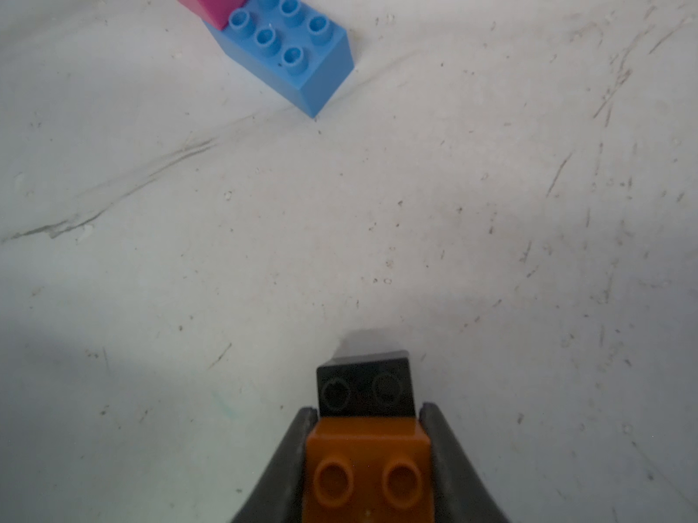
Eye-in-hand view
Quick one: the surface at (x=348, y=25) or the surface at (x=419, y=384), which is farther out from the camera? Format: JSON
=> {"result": "surface at (x=348, y=25)"}
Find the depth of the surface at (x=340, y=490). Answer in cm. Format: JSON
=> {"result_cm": 7.6}
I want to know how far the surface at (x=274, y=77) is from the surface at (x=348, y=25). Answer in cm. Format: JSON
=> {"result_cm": 4.8}
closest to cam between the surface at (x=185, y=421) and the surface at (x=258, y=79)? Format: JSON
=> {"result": "surface at (x=185, y=421)"}
